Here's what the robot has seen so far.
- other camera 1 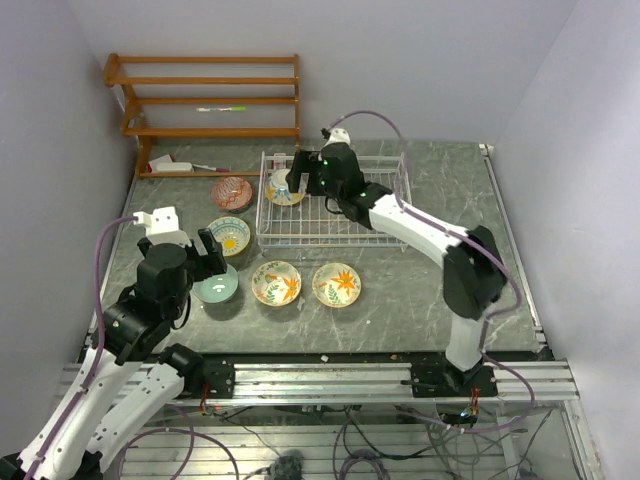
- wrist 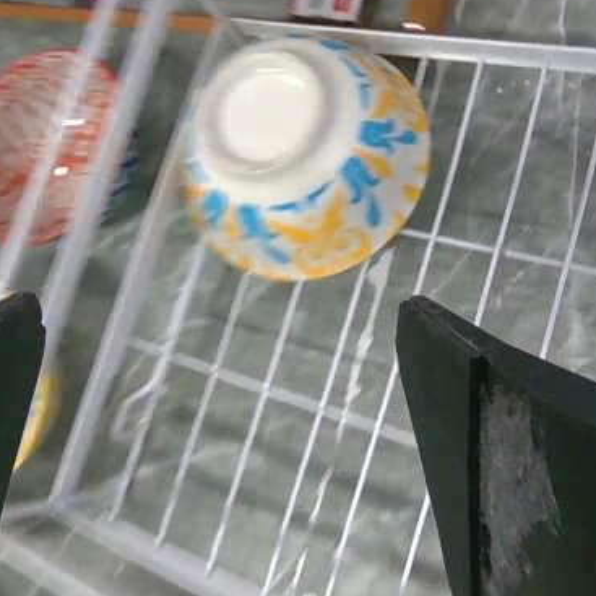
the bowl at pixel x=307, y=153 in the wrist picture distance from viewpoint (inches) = 9.9
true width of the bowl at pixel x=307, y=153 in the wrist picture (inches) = 4.2
